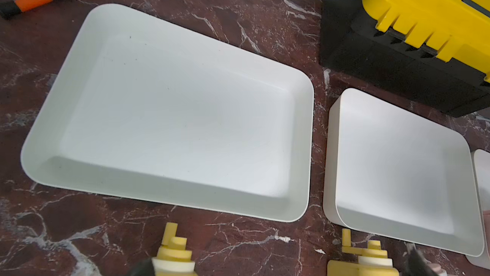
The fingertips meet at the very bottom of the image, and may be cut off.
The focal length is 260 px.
1. Along the direction of approach, how far does the screwdriver @ (x=13, y=7) lie ahead of the tips? (Unit: inches)
8.9 inches
2. gripper to the toolbox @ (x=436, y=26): go left or go right?
Right
3. The gripper needs to line up with the screwdriver @ (x=13, y=7); what side-to-side move does that take? (Unit: inches)
Left: 10.9 inches
4. Find the distance between the toolbox and the camera. (Unit: inches)
12.1 inches
5. In the image, to point at the screwdriver @ (x=13, y=7), up or down for the end effector?
Up
